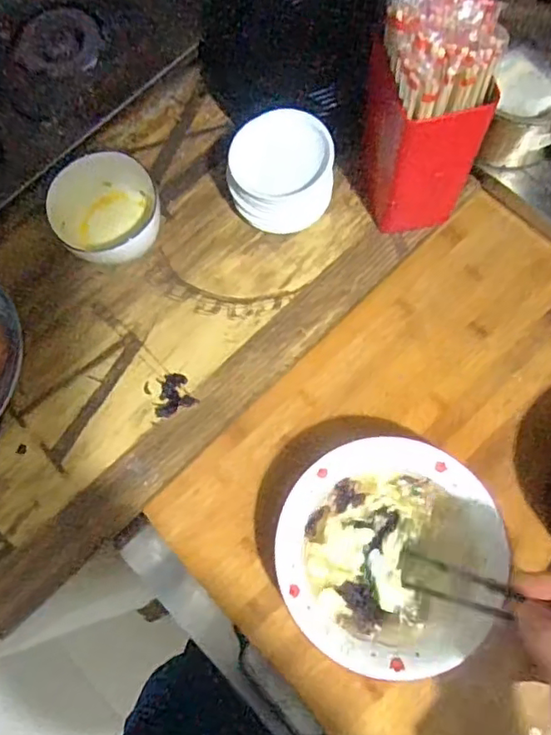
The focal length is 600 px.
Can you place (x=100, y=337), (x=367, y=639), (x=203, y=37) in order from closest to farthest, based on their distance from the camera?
(x=367, y=639) → (x=100, y=337) → (x=203, y=37)

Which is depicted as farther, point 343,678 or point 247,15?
point 247,15

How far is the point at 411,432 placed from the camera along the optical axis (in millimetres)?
546

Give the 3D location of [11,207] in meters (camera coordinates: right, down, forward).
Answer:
(-0.263, -0.160, 0.600)

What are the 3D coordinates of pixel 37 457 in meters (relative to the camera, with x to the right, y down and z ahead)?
(-0.217, 0.082, 0.552)

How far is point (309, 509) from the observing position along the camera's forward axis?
49.9 cm

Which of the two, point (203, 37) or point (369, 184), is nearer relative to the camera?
point (369, 184)

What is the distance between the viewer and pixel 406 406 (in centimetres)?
55.6

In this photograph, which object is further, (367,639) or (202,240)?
(202,240)

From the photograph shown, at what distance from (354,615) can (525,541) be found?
165 millimetres

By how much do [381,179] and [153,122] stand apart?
0.271 m

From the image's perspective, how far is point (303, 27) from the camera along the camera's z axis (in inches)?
23.53

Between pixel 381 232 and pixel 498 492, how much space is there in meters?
0.268

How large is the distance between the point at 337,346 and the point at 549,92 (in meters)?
0.311

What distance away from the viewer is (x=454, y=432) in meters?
0.547

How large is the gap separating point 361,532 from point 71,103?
1.694ft

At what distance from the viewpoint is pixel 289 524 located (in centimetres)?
48.7

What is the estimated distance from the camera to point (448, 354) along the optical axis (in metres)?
0.571

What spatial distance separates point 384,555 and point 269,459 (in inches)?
5.29

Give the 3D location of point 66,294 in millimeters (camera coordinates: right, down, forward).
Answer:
(-205, -71, 589)

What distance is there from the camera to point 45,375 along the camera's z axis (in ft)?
1.870

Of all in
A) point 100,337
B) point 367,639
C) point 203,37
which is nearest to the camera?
point 367,639

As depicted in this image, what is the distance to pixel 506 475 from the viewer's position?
532 millimetres
